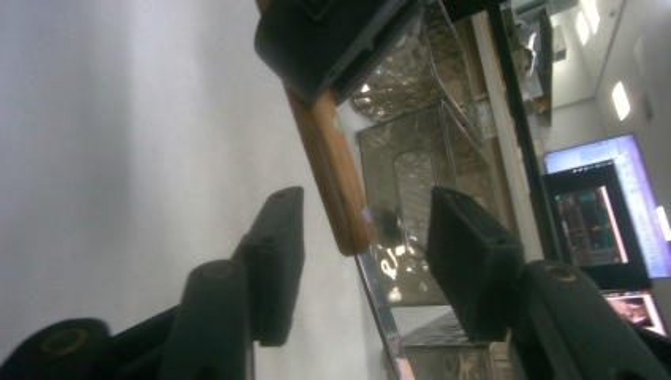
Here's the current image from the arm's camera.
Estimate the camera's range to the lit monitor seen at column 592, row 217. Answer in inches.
The depth is 60.2 inches.
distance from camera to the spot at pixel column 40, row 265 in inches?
About 3.8 inches from the camera.
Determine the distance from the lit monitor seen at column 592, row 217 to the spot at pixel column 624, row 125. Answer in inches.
Approximately 111.2 inches.
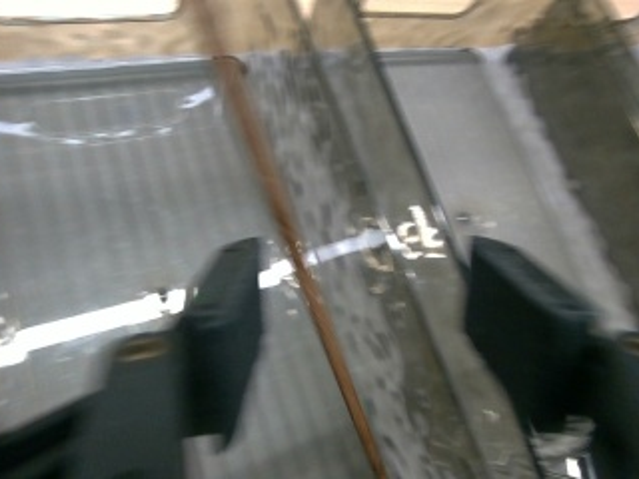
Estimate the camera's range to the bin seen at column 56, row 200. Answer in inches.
The depth is 7.8 inches.
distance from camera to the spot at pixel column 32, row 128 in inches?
About 8.1 inches from the camera.
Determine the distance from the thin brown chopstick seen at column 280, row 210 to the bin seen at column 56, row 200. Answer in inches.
Approximately 4.1 inches.
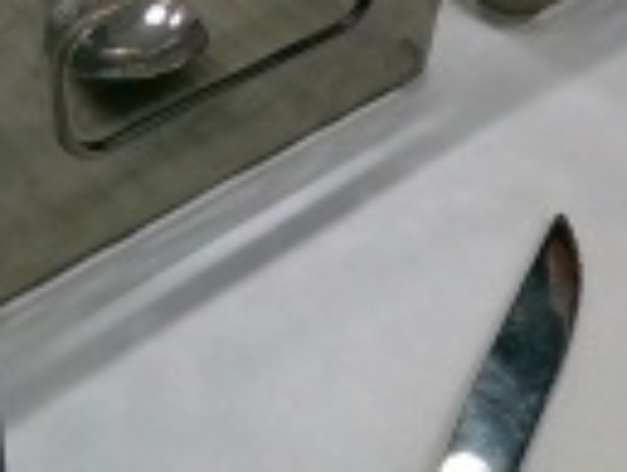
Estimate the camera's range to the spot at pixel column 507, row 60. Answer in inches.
The depth is 11.8 inches.
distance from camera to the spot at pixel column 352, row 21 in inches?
About 9.8 inches from the camera.
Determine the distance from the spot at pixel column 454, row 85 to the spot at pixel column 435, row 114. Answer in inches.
Approximately 0.6 inches.
